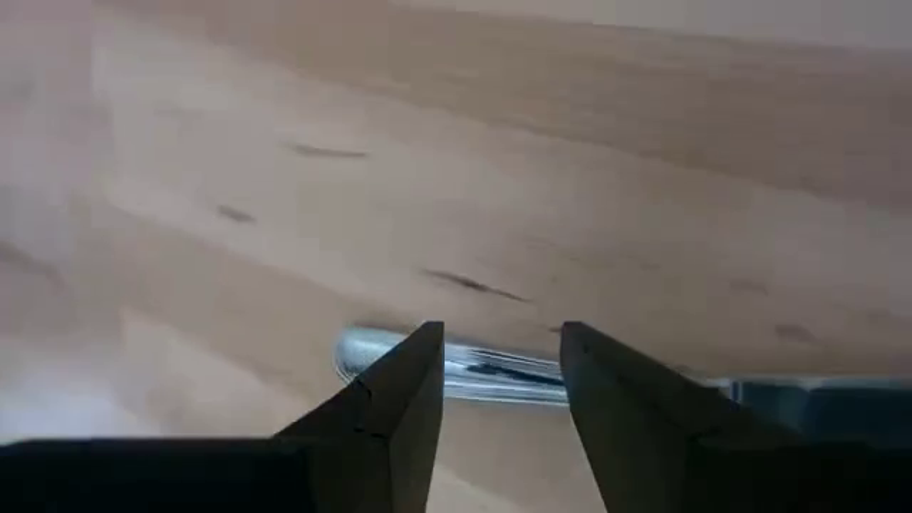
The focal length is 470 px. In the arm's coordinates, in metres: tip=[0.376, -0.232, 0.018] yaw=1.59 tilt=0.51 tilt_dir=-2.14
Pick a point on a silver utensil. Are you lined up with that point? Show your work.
Silver utensil: at (478, 369)
Going straight down, the gripper lands at: (531, 318)
Gap right in the image ≈ -0.014 m
Gap up in the image ≈ -0.016 m
Image right, in the arm's axes = (cos(yaw), sin(yaw)) = (cos(1.59), sin(1.59)) = (-0.019, 1.000)
Image up, in the arm's axes = (-sin(yaw), cos(yaw)) = (-1.000, -0.019)
Move = gap right × image right + gap up × image up = -0.014 × (-0.019, 1.000) + (-0.016) × (-1.000, -0.019) = (0.016, -0.014) m
New position = tip + move = (0.376, -0.232) + (0.016, -0.014) = (0.392, -0.246) m
Distance to move = √(0.016² + (-0.014)²) = 0.021 m
Lined up (within 0.02 m)? 0.021 ≥ 0.02, so no
